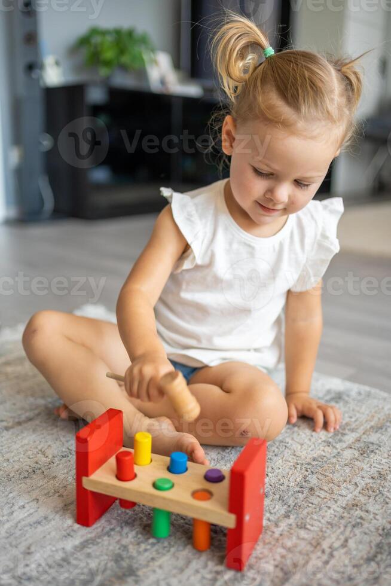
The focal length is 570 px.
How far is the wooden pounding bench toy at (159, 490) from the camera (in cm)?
54.6
